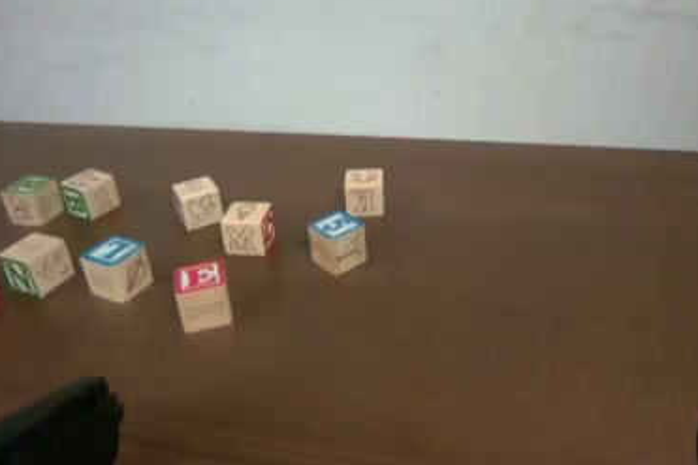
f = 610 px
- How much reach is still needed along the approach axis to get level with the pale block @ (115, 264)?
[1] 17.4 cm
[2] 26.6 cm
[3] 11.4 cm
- [2] 26.6 cm
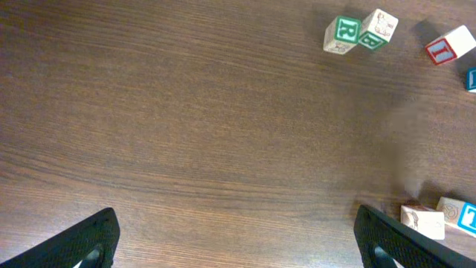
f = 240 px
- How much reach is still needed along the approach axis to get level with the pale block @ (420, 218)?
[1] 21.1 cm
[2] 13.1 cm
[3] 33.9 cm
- [2] 13.1 cm
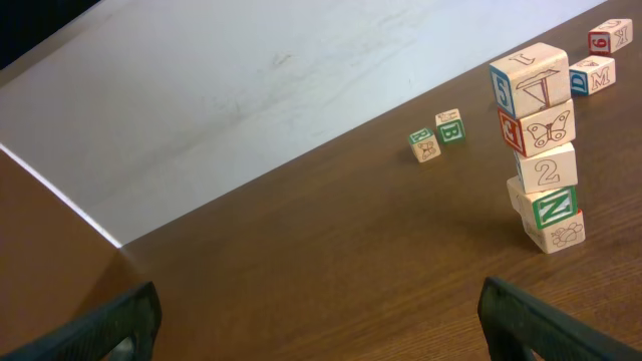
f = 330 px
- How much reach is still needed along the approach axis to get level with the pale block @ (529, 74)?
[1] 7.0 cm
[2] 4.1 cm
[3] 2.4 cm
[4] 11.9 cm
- [4] 11.9 cm
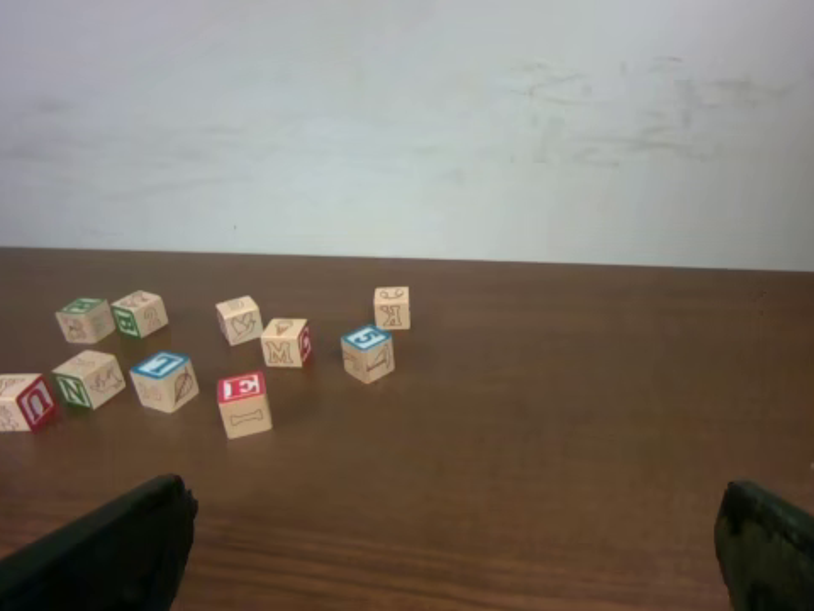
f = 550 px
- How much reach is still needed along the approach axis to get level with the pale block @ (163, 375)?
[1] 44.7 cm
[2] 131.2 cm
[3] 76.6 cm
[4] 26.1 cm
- [4] 26.1 cm
